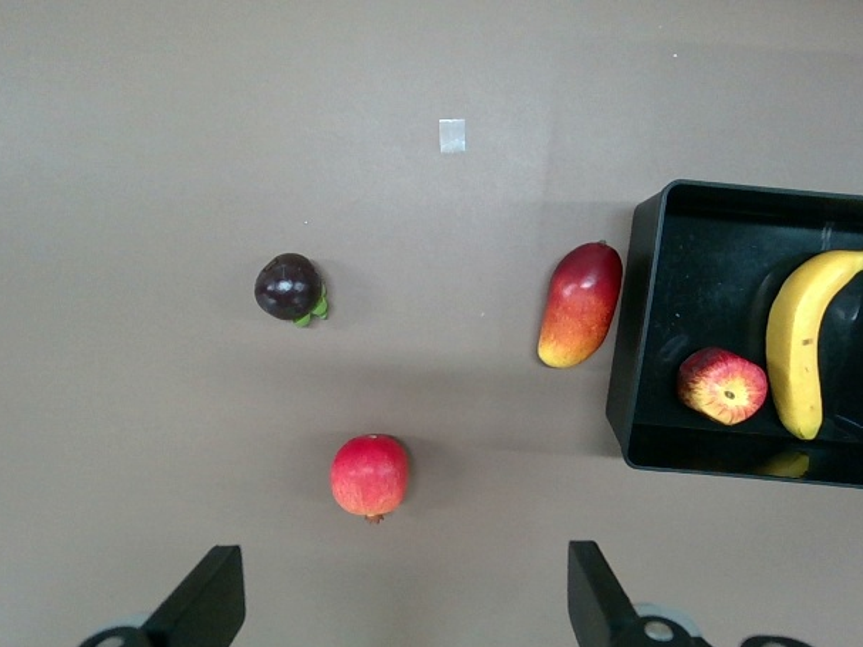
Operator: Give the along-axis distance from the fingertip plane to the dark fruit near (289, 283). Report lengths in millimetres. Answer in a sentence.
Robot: The remaining forward travel before the fingers are even with the dark fruit near (289, 283) is 340 millimetres.
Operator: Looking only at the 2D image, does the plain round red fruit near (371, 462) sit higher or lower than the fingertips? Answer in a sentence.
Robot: In the 2D image, the plain round red fruit near (371, 462) appears higher than the fingertips.
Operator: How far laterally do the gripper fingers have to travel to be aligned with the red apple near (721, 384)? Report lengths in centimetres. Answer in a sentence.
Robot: With respect to the gripper tips, the lateral displacement of the red apple near (721, 384) is 26.1 centimetres to the right.
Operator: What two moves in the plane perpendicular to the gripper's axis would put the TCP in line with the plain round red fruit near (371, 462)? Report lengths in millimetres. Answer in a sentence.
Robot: The gripper should go 58 millimetres to the left and 77 millimetres down.
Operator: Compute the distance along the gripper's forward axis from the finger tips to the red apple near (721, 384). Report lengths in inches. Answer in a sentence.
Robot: Along where the gripper points, the separation between its tips and the red apple near (721, 384) is 13.1 inches.
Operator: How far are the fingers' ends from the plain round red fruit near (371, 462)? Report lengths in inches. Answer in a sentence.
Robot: The plain round red fruit near (371, 462) is located 14.3 inches from the end effector's fingertips.
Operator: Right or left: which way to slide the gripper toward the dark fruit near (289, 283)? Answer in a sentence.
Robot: From the hand's current position, the dark fruit near (289, 283) is to the left.
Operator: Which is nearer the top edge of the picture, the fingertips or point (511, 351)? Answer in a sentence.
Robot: Point (511, 351) is nearer the top of the picture than the fingertips.
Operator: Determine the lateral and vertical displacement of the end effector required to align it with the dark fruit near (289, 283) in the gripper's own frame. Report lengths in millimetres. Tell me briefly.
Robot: Shift 129 millimetres to the left and 90 millimetres up.
